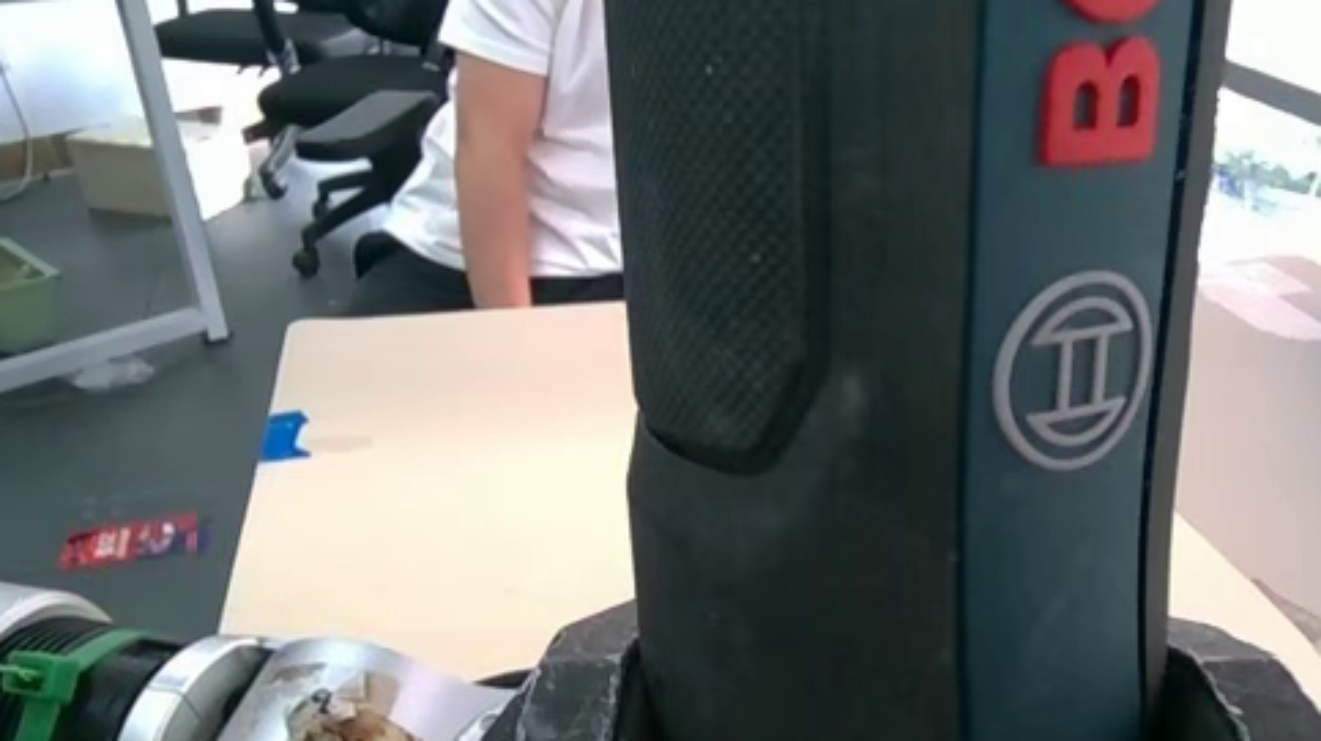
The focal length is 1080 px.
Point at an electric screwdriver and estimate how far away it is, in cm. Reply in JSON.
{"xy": [914, 86], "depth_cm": 5.5}
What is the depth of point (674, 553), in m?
0.069
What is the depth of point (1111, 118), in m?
0.058
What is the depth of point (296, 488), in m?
0.449
